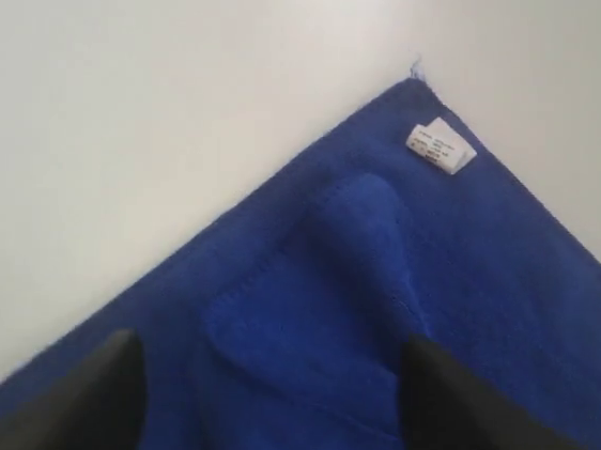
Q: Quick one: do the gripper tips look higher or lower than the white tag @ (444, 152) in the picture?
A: Lower.
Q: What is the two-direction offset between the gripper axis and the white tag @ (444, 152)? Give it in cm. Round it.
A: Right: 8 cm and up: 2 cm.
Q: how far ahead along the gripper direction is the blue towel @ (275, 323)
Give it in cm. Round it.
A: About 10 cm.
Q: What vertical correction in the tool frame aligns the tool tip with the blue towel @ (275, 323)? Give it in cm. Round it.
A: Down: 5 cm.
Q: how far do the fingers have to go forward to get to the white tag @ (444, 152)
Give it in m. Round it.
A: About 0.14 m.
